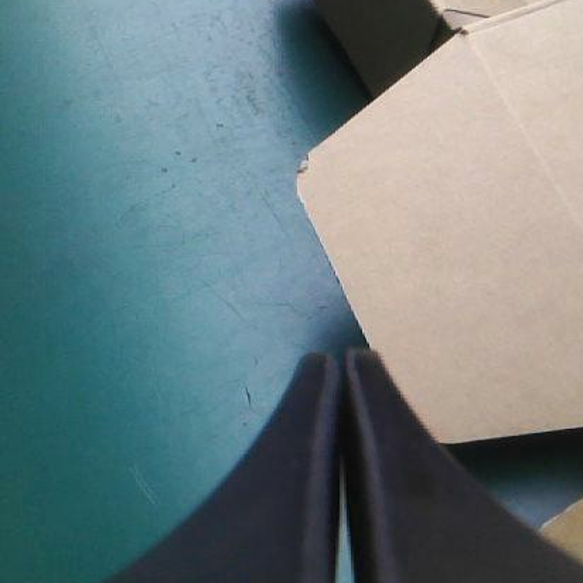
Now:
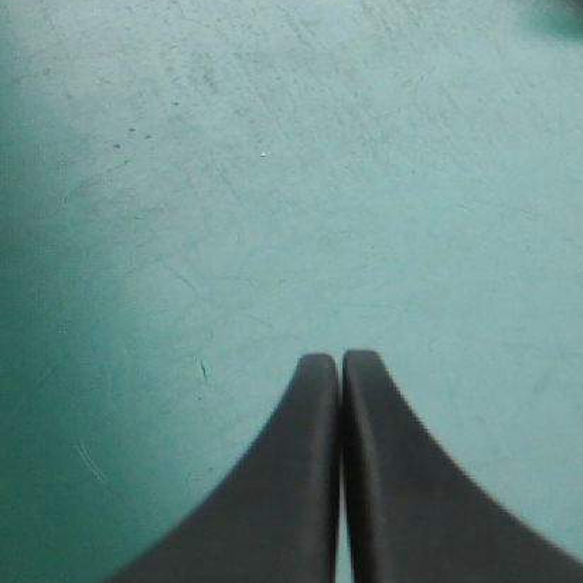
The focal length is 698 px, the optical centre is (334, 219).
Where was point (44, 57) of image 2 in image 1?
[94, 78]
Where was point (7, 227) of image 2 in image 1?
[64, 251]
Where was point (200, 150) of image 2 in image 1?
[243, 173]
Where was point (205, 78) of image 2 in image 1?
[248, 98]
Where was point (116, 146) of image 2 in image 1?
[163, 170]
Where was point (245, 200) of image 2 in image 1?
[287, 224]
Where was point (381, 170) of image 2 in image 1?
hidden
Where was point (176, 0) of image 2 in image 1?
[219, 16]
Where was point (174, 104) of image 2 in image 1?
[218, 125]
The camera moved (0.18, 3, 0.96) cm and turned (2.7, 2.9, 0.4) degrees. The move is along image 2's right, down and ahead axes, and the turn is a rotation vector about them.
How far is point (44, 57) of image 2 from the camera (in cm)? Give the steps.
Match in image 1: (94, 78)
Lens distortion: small
Corrected for the turn = (94, 78) rotated by (-2.7, -2.9, -0.4) degrees = (55, 111)
Disparity in y = 111 − 57 = 54 px
Pixels from centre = 111 − 219 = -108 px
Depth = (focal length × move down − pixels from centre × move ahead) ÷ disparity = (698 × 3 − (-108) × 0.96) ÷ 54 = (2094 − (-103.68)) ÷ 54 = 2197.68 ÷ 54 = 40.7 cm
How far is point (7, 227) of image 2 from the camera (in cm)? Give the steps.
Match in image 1: (64, 251)
Lens distortion: small
Corrected for the turn = (64, 251) rotated by (-2.7, -2.9, -0.4) degrees = (22, 287)
Disparity in y = 287 − 227 = 60 px
Pixels from centre = 287 − 219 = 68 px
Depth = (focal length × move down − pixels from centre × move ahead) ÷ disparity = (698 × 3 − 68 × 0.96) ÷ 60 = (2094 − 65.28) ÷ 60 = 2028.72 ÷ 60 = 33.8 cm
